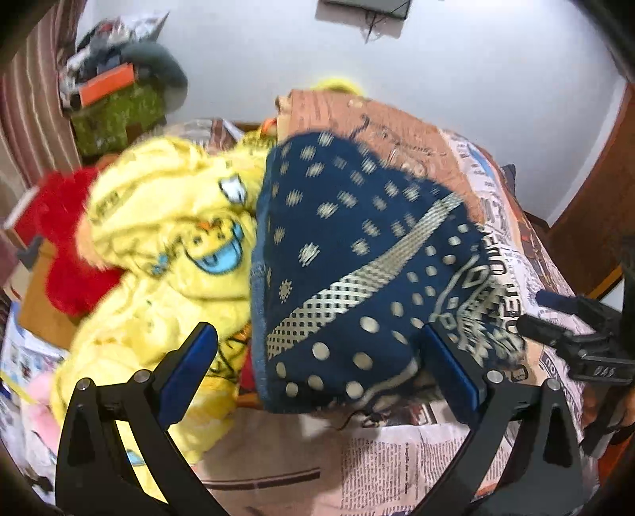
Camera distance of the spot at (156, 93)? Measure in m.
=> 0.902 m.
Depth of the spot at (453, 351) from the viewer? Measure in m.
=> 0.080 m.
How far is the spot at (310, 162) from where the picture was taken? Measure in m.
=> 0.161 m.
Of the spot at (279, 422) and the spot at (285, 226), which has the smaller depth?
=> The spot at (285, 226).
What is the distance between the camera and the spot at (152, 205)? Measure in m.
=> 0.235 m.
